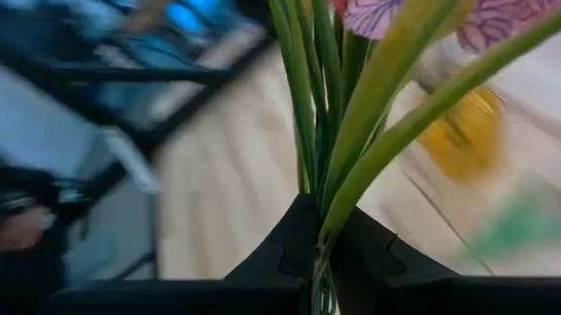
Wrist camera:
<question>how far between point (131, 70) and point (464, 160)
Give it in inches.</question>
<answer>22.1 inches.</answer>
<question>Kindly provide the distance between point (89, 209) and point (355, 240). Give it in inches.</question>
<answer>32.5 inches.</answer>
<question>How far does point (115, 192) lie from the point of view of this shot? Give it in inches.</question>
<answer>29.0 inches.</answer>
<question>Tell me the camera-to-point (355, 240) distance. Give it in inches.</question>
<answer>2.9 inches.</answer>
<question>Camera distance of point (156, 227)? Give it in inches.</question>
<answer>22.6 inches.</answer>
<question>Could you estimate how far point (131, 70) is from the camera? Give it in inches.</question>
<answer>24.0 inches.</answer>
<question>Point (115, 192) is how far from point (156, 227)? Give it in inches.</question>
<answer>8.8 inches.</answer>
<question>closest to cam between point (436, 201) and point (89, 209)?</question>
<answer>Point (436, 201).</answer>
